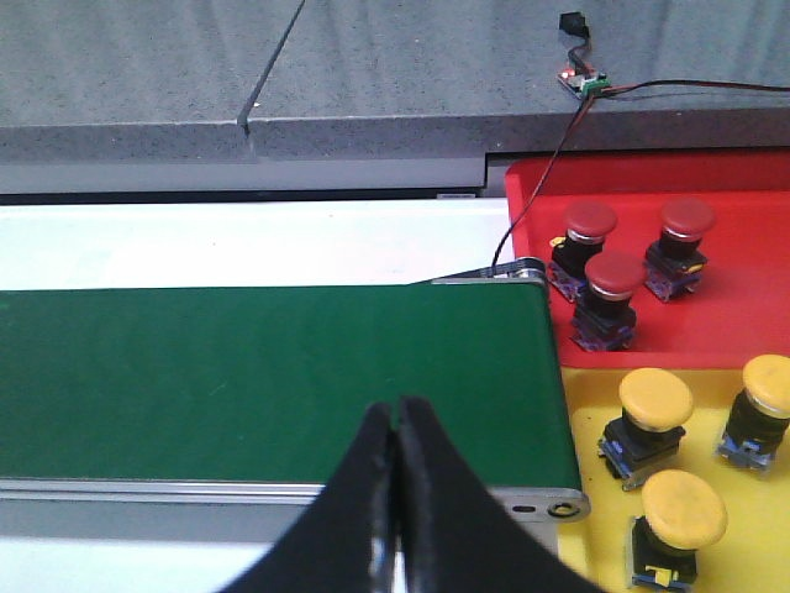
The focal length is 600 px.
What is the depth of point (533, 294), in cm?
40.1
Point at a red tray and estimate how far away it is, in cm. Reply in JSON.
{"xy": [736, 318], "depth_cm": 45.9}
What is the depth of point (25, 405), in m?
0.369
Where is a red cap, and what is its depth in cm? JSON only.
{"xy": [615, 272], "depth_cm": 39.6}
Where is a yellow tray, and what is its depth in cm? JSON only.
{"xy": [747, 562], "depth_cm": 33.4}
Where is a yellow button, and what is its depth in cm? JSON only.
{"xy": [684, 509], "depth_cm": 28.4}
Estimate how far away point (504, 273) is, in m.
0.422
